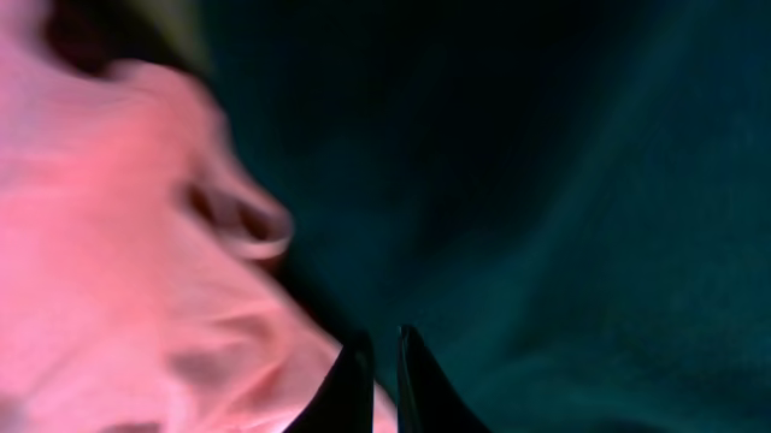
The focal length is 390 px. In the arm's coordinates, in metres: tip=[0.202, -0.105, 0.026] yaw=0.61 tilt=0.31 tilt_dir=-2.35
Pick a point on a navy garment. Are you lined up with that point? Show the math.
Navy garment: pixel (507, 149)
Going straight down, the gripper lands at: (420, 266)
Error right in the image ≈ 0.021 m
Error up in the image ≈ 0.043 m
Image right, in the arm's axes = (cos(yaw), sin(yaw)) = (cos(0.61), sin(0.61)) = (0.820, 0.573)
Image up, in the arm's axes = (-sin(yaw), cos(yaw)) = (-0.573, 0.820)
Move = error right * image right + error up * image up = 0.021 * (0.820, 0.573) + 0.043 * (-0.573, 0.820) = (-0.007, 0.047) m
Target = tip + move = (0.202, -0.105) + (-0.007, 0.047) = (0.195, -0.058) m
Distance to move = sqrt((-0.007)^2 + 0.047^2) = 0.048 m
Lined up (within 0.02 m)? 0.048 >= 0.02, so no
